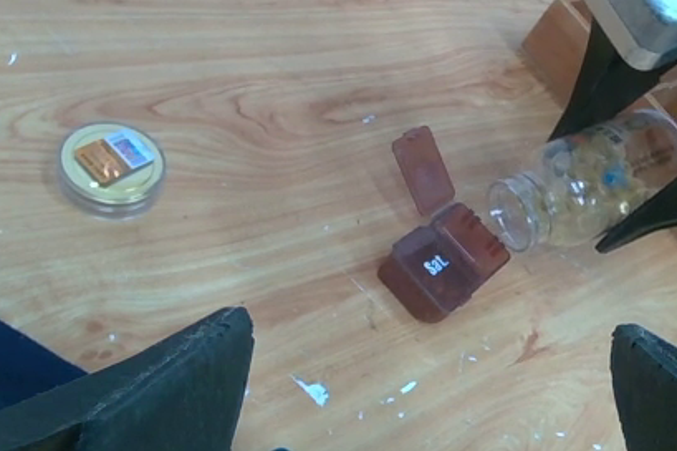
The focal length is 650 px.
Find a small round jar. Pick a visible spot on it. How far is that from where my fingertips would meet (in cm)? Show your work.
Where the fingertips would meet: at (429, 332), depth ≈ 14.9 cm
Small round jar: at (126, 196), depth ≈ 25.2 cm
Ahead = object depth - fingertip depth = 25.2 - 14.9 = 10.3 cm
Right of the fingertips ≈ -11.9 cm
Down from the fingertips ≈ -4.0 cm
Straight-line distance = sqrt(ahead^2 + right^2 + down^2) = sqrt(10.3^2 + (-11.9)^2 + (-4.0)^2) = 16.2 cm
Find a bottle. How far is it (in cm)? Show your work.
Location: (600, 171)
Edges: (503, 241), (670, 118)
Span in the image = sqrt((670 - 503)^2 + (241 - 118)^2) = 207 px
Actual span ≈ 10.0 cm
Depth = focal length * actual span / span in the image = 650 * 10.0 / 207 = 31.4 cm
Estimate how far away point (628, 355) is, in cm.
13.6
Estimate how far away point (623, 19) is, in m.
0.179
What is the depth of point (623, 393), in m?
0.139
